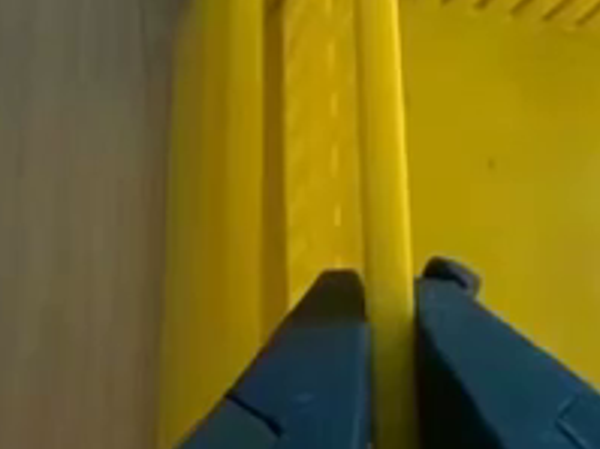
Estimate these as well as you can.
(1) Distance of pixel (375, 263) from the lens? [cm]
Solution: 9.8 cm.
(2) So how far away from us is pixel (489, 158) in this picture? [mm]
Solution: 179 mm.
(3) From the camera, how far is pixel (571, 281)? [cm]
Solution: 18.0 cm.
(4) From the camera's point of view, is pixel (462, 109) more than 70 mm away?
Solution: Yes.
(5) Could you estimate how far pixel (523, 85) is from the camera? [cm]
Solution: 18.5 cm.
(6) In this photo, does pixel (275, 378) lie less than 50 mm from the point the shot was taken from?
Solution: No.
